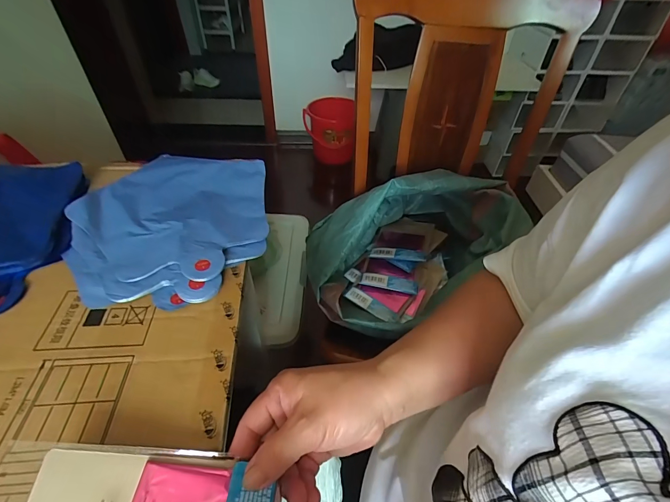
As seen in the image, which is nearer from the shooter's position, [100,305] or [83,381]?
[83,381]

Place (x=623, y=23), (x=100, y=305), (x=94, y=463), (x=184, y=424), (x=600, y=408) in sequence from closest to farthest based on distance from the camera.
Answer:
(x=600, y=408) → (x=94, y=463) → (x=184, y=424) → (x=100, y=305) → (x=623, y=23)

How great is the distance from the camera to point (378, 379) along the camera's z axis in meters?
0.241

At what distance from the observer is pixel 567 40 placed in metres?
0.713

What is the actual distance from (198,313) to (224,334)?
0.038 meters

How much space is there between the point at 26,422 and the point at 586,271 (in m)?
0.398

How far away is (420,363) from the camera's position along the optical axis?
0.260 m

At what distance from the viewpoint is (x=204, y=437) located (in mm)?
252

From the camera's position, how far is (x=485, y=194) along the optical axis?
700 mm

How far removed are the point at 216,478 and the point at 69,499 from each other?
8.8 cm

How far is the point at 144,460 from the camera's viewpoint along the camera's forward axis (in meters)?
0.223

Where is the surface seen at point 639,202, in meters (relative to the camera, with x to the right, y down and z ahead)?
(0.154, -0.025, 0.168)

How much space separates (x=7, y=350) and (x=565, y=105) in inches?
101.13

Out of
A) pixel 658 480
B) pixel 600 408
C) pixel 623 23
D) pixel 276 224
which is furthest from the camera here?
pixel 623 23

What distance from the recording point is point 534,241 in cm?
28.7

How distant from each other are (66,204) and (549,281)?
1.697 feet

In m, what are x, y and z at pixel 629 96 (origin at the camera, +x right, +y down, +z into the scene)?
(1.873, -0.986, 2.105)

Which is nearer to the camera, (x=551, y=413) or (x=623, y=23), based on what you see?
(x=551, y=413)

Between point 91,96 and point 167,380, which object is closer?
point 167,380

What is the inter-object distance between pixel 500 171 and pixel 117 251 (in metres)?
2.224

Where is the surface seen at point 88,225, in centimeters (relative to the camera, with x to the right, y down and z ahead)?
(-28.8, -3.0, 39.1)

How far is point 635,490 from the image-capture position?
0.118 meters

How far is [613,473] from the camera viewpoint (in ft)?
0.411
